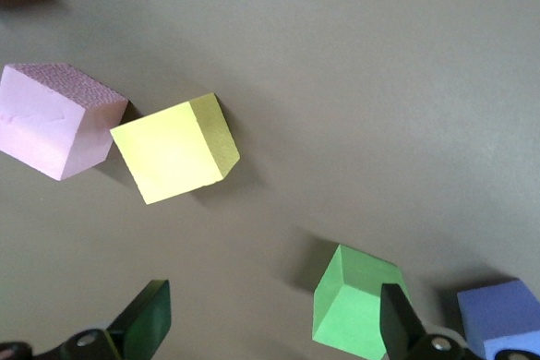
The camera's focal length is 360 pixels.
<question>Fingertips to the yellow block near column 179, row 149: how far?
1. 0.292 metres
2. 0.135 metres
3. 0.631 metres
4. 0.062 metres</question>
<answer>2</answer>
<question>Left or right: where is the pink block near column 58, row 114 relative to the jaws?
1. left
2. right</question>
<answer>1</answer>
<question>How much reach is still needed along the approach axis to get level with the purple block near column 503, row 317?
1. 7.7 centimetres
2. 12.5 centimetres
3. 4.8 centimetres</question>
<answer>2</answer>
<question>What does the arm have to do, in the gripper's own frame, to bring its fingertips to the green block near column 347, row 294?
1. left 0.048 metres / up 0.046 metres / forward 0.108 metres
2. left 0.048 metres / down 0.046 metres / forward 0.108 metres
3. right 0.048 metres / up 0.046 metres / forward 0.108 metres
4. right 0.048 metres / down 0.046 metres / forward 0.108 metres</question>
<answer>4</answer>
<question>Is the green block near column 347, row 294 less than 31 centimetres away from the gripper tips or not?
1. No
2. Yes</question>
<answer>2</answer>
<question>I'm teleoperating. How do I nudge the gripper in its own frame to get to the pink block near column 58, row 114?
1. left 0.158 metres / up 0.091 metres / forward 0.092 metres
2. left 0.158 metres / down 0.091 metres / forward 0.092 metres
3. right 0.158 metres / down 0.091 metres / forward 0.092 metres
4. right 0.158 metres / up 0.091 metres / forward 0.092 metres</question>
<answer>1</answer>
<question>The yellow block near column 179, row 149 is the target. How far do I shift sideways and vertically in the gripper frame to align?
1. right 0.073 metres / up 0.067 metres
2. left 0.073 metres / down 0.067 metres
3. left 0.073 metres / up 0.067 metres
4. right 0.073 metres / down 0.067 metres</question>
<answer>3</answer>
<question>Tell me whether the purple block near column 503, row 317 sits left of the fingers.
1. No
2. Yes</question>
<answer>1</answer>
